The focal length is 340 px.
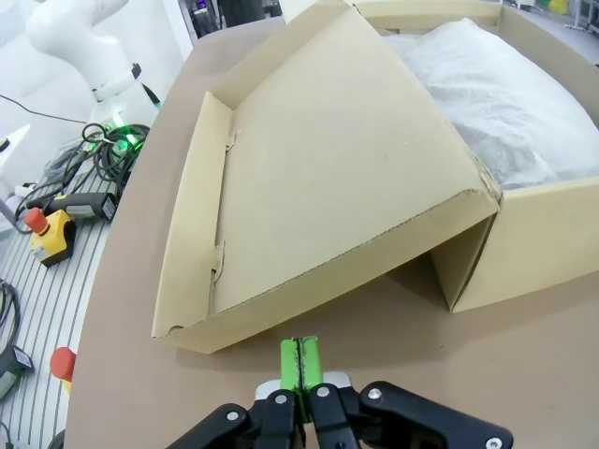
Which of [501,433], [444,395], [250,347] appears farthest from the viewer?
[250,347]

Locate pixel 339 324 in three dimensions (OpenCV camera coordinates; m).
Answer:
(0.030, 0.057, 0.212)

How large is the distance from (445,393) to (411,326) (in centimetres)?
4.7

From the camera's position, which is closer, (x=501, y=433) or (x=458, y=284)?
(x=501, y=433)

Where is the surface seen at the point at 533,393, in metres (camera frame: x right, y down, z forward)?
(0.140, 0.091, 0.147)

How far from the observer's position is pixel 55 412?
0.341 metres

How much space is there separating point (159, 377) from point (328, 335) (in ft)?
0.405

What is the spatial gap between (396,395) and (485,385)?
11.9cm

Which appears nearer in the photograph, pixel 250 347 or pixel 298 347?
pixel 298 347

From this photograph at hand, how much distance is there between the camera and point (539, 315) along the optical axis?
6.73 inches

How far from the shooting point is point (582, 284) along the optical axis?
0.170 meters

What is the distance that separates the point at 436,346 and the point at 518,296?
6.4 cm

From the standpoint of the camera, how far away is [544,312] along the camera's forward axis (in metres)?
0.171

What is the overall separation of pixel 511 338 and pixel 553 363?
34 mm

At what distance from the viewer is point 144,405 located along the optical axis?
0.205 meters

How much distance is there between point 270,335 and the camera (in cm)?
22.0

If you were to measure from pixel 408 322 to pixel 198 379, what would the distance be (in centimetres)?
14.1

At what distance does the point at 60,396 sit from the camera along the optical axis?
35.6cm

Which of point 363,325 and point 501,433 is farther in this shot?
point 363,325

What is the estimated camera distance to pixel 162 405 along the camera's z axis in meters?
0.203

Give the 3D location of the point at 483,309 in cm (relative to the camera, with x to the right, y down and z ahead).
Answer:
(11.9, 4.6, 18.7)

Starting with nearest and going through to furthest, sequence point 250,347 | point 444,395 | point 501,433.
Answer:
point 501,433
point 444,395
point 250,347

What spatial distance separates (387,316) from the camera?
0.206 metres
